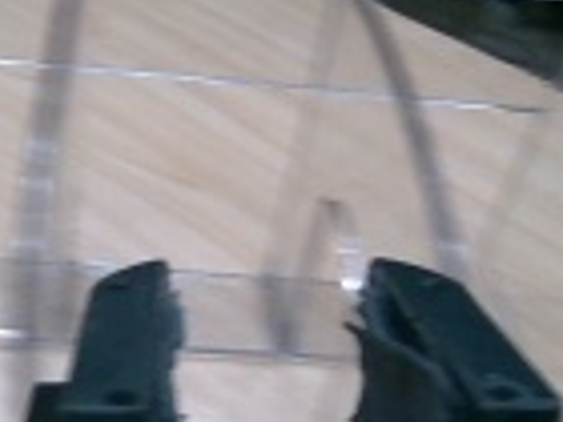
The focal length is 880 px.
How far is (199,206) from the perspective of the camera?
37.5 centimetres

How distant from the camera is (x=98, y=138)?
15.81 inches

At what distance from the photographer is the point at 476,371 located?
8.1 cm

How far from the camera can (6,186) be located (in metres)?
0.361

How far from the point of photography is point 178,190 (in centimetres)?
38.1

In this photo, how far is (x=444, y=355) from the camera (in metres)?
0.084

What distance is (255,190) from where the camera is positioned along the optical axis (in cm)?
39.3
